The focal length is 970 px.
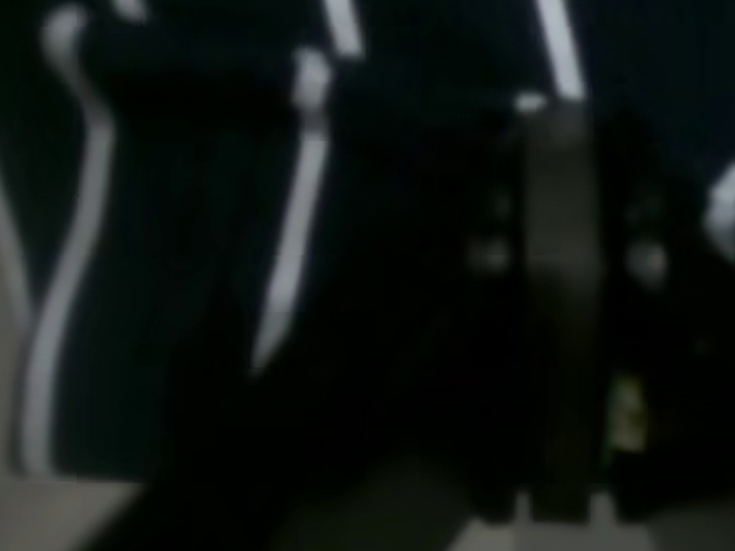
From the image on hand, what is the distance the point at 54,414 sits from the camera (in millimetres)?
147

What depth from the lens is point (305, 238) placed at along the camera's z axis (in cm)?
13.4

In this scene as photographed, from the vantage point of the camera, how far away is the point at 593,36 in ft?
0.42

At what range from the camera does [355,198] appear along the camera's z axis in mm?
132

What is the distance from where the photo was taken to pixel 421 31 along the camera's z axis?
0.436 ft

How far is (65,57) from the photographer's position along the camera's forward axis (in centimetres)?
14.0

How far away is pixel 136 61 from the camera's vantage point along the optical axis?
136 mm

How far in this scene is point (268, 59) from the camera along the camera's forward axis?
132 millimetres

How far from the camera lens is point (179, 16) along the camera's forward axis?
0.14 m
